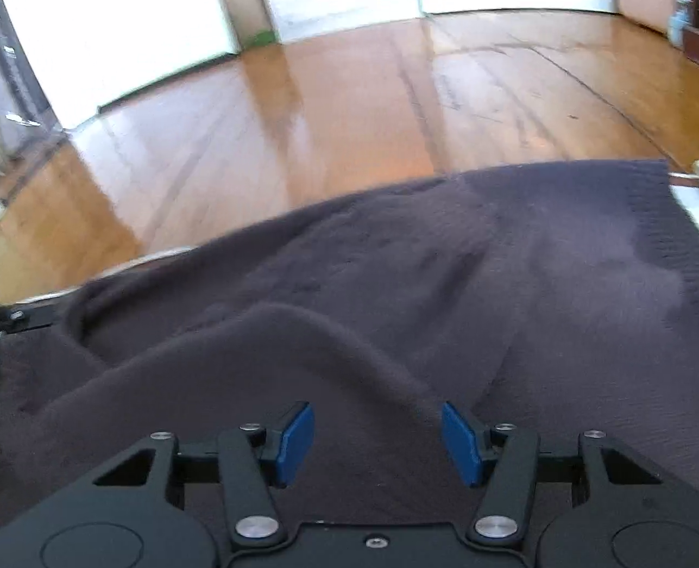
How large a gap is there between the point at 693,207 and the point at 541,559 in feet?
1.23

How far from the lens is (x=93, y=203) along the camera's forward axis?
2.039 feet

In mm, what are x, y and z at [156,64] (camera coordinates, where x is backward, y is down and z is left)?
(-1347, -897, 778)

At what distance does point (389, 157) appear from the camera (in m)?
0.42

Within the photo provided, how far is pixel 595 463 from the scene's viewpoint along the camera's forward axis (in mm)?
68

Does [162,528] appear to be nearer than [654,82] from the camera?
Yes

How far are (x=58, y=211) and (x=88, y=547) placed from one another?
86.9 cm

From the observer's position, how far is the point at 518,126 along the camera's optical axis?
42.5 centimetres

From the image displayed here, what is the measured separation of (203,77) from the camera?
109.8 cm

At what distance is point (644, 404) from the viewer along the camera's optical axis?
0.18m

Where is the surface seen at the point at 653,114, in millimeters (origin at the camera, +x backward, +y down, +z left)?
(-408, -245, -403)

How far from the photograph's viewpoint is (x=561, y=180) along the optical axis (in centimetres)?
31.3

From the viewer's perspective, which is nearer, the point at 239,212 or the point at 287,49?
the point at 239,212

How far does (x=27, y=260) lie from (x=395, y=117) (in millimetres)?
659

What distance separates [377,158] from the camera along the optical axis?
1.417 feet

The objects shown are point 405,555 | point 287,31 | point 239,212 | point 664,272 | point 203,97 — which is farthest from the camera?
point 287,31

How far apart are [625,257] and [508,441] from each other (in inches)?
9.19

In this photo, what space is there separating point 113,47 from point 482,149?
166.8 cm

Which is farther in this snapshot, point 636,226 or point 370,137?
point 370,137

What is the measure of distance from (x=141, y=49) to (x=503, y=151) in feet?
5.18

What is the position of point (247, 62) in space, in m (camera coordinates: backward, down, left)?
(-1.060, -0.656, 0.304)

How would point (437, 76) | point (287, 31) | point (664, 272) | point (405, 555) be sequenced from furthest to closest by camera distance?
point (287, 31) > point (437, 76) > point (664, 272) > point (405, 555)

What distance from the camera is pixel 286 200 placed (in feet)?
1.35
